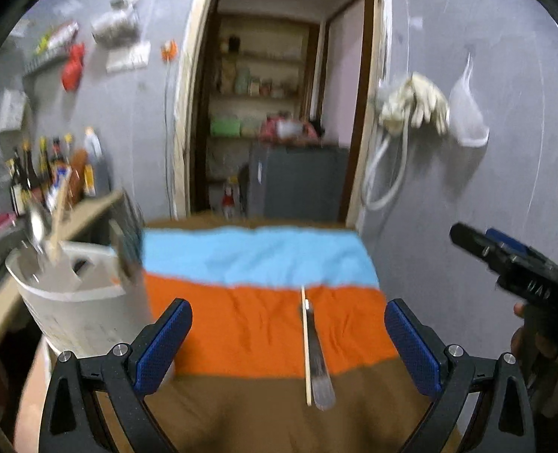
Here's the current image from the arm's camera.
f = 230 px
What's the depth to the spot at 446,313?
approximately 56.1 cm
Find out if the spot at 312,164 is farther than 200 cm from the camera
Reply YES or NO.
NO
Give a pixel on the thin pale wooden chopstick, and its distance along the optical axis in cm.
305,342, 24.5 cm
